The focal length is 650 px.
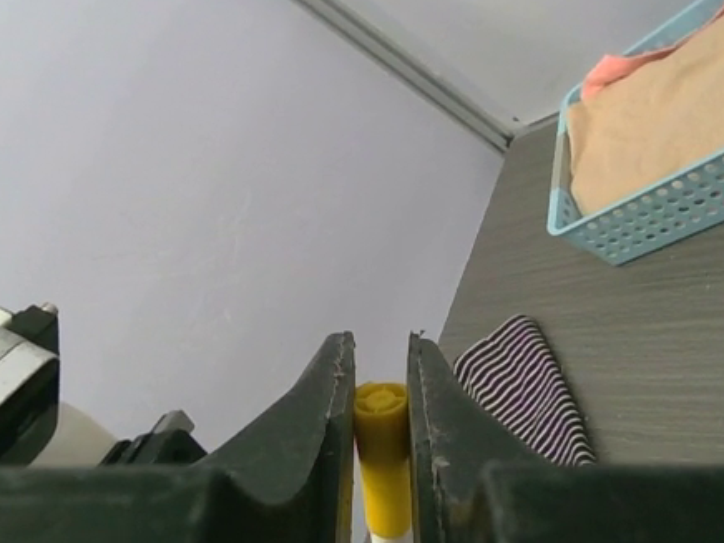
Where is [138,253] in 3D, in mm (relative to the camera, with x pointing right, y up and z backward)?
(-258, 21, -763)

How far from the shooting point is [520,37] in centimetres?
79.9

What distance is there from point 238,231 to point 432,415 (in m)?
0.749

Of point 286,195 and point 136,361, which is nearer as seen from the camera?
point 136,361

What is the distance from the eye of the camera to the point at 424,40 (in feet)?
2.858

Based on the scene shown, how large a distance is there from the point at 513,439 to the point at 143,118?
78.1cm

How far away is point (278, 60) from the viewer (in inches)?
34.65

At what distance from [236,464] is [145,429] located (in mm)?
716

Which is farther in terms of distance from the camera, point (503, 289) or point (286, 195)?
point (286, 195)

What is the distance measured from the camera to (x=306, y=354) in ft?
2.769

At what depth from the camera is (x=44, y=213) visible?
0.721 m

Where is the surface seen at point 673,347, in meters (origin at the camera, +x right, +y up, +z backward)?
(0.254, -0.062, -0.520)

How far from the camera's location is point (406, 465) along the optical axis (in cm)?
13.3

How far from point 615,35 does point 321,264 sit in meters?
0.455

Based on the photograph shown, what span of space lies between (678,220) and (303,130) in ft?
1.668

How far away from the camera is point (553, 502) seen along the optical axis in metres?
0.033

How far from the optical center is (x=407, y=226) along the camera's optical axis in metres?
0.943

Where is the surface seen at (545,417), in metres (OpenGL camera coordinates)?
(0.166, -0.132, -0.583)

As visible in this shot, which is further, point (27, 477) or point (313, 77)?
point (313, 77)

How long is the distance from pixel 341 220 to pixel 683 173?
1.575 ft

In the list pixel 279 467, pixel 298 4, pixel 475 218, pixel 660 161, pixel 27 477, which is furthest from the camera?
pixel 475 218

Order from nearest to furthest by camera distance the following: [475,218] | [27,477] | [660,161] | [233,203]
[27,477] < [660,161] < [233,203] < [475,218]

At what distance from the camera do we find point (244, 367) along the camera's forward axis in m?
0.803
